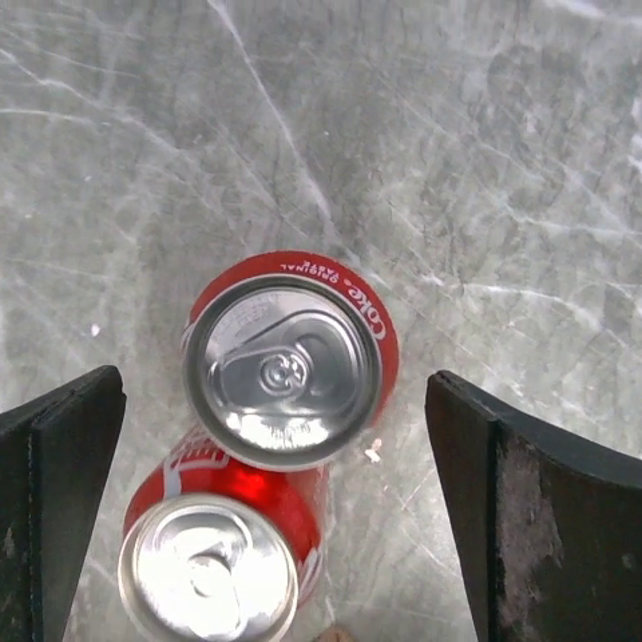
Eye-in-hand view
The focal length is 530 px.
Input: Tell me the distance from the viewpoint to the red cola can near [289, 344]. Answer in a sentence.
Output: In camera coordinates, the red cola can near [289, 344] has a depth of 141 mm.
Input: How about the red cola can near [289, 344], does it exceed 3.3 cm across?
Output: Yep
